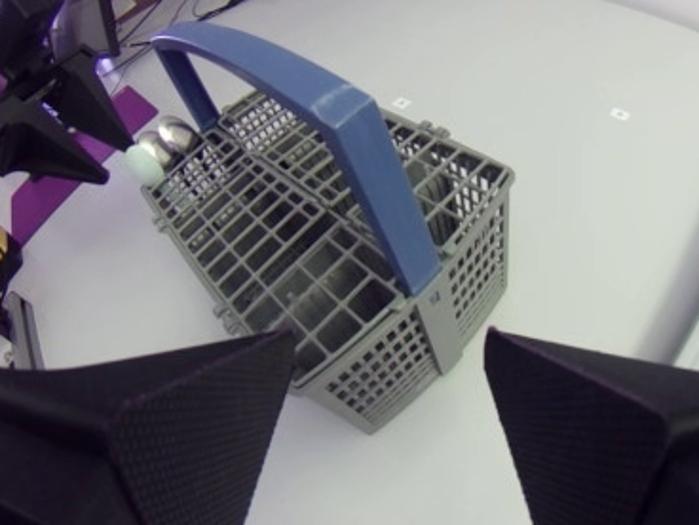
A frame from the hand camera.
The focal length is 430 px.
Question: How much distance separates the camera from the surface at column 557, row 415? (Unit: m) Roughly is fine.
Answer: 0.07 m

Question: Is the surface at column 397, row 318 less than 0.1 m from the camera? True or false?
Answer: false

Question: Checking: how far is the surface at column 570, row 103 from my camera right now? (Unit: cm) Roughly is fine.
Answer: 38 cm

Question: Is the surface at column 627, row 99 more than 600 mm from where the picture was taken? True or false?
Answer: false

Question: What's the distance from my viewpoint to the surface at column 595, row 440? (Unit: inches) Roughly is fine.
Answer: 2 in

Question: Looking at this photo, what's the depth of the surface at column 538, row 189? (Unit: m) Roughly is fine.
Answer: 0.33 m

